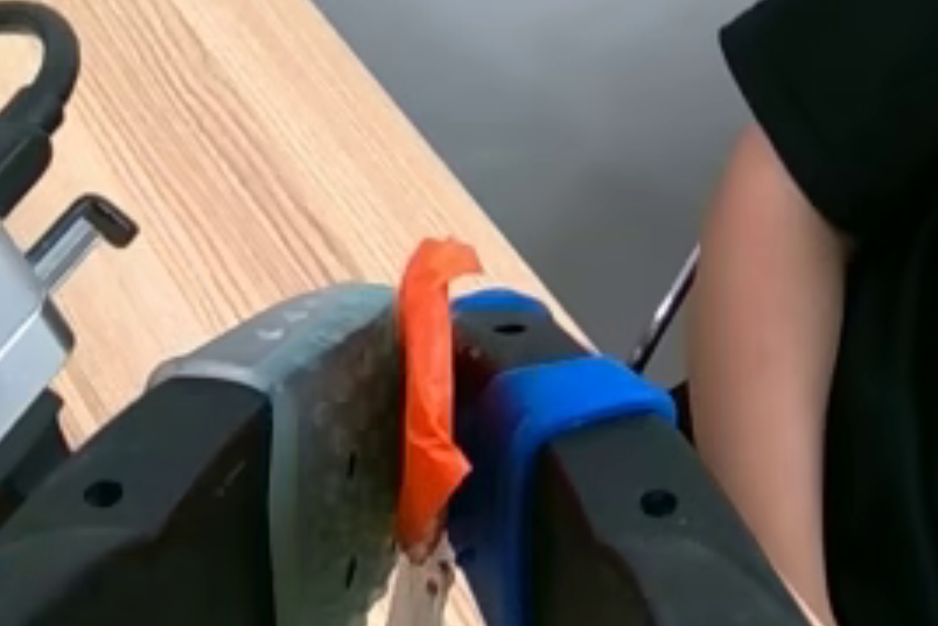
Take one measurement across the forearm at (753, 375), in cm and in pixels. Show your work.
Physical span ≈ 7.5 cm
Endpoints: (692, 373), (832, 379)
Span in the image = √((832 − 692)² + (379 − 373)²) = 140 px
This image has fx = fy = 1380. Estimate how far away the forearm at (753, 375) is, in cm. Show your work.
Distance from the camera = focal length × physical span ÷ span in the image = 1380 × 7.5 ÷ 140 = 73.9 cm
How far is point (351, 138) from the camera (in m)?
0.642
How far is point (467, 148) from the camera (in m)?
1.008
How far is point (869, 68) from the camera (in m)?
0.678
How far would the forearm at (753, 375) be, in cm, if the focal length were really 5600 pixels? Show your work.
Distance from the camera = focal length × physical span ÷ span in the image = 5600 × 7.5 ÷ 140 = 300.0 cm
